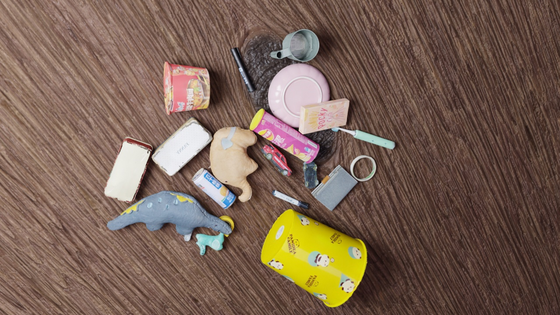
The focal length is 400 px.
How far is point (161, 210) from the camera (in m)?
1.125
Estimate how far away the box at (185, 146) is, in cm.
114.5
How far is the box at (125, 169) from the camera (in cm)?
111.9
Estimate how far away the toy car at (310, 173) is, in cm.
126.5
